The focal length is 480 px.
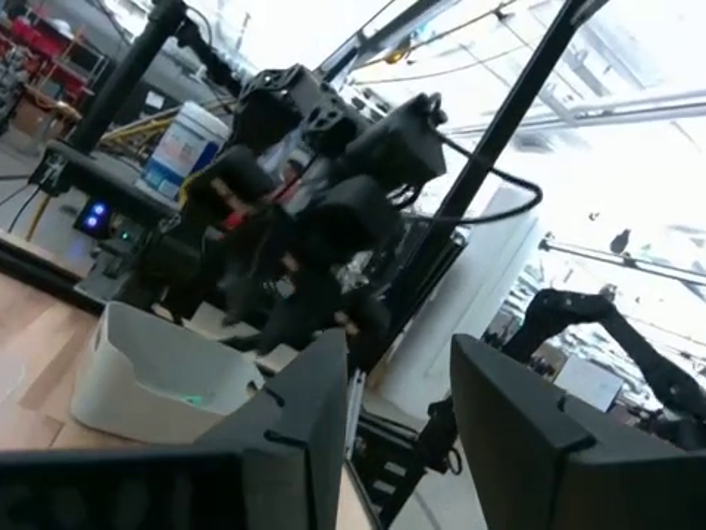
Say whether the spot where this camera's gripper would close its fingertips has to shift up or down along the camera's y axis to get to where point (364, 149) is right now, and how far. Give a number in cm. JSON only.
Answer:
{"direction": "up", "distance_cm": 10.4}

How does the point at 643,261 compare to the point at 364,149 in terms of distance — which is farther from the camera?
the point at 643,261

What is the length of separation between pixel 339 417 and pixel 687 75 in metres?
3.242

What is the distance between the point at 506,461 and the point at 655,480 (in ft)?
0.111

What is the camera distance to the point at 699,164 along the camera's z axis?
288.1 centimetres

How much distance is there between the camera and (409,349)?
11.336 ft

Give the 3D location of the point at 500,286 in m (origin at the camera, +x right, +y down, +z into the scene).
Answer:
(1.026, 0.148, 3.284)

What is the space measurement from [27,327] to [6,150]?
353.5 cm

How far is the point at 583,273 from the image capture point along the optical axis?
154.70 inches

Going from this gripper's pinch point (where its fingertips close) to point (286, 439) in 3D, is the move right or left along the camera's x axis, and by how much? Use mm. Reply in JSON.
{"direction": "left", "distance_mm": 21}

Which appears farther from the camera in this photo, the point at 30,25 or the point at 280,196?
the point at 30,25

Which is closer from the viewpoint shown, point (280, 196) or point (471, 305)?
point (280, 196)

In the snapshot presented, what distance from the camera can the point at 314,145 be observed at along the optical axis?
0.375 metres

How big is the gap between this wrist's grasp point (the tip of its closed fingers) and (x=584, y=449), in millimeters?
54

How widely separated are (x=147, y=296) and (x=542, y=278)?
3.916 metres

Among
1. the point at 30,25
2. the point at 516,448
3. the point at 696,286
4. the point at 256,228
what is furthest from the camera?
the point at 696,286

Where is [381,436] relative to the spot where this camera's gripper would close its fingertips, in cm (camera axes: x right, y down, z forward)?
(4.0, 29.1, 75.1)

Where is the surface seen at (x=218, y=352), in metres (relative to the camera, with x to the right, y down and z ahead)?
(-0.135, 0.088, 0.480)

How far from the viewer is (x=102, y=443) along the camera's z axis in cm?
37.4

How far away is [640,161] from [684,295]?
1155 millimetres

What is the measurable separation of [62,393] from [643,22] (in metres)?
3.010

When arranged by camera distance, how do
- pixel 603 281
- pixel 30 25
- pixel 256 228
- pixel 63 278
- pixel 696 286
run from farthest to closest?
pixel 603 281 > pixel 696 286 > pixel 30 25 > pixel 63 278 > pixel 256 228

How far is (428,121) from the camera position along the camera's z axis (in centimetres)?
35.5

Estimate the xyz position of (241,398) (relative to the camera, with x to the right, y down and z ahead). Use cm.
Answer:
(-11.8, 14.2, 50.8)

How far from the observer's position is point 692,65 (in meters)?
2.470

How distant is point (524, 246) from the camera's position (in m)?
3.262

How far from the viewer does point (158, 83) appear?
2.900 m
